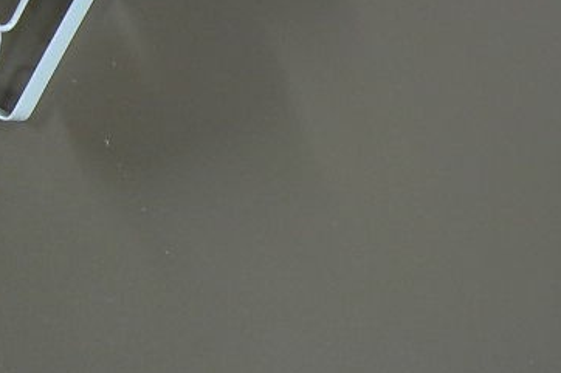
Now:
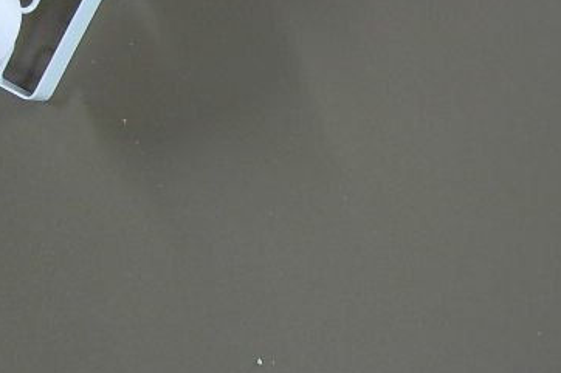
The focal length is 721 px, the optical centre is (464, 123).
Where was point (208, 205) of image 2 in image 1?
[193, 230]
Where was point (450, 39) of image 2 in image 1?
[443, 63]
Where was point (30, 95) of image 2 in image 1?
[7, 115]
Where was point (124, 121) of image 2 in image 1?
[107, 143]
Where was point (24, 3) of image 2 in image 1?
[2, 22]
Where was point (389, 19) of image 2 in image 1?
[381, 42]
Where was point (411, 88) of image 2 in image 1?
[403, 113]
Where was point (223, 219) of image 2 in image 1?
[209, 244]
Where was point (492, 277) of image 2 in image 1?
[483, 305]
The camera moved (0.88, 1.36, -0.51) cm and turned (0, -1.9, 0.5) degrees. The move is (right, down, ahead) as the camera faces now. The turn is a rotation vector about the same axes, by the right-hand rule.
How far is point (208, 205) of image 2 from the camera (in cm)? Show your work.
In image 1: (193, 230)
Lens distortion: small
Corrected for the turn = (193, 230) rotated by (0, 1.9, -0.5) degrees = (221, 231)
Disparity in y = 231 - 205 = 26 px
Pixels from centre = 231 - 123 = 108 px
Depth = (focal length * move down - pixels from centre * move ahead) / disparity = (721 * 1.36 - 108 * (-0.51)) / 26 = (980.56 - (-55.08)) / 26 = 1035.64 / 26 = 39.8 cm
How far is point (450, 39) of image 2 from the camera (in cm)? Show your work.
In image 1: (443, 63)
Lens distortion: small
Corrected for the turn = (443, 63) rotated by (0, 1.9, -0.5) degrees = (466, 63)
Disparity in y = 63 - 39 = 24 px
Pixels from centre = 63 - 123 = -60 px
Depth = (focal length * move down - pixels from centre * move ahead) / disparity = (721 * 1.36 - (-60) * (-0.51)) / 24 = (980.56 - 30.6) / 24 = 949.96 / 24 = 39.6 cm
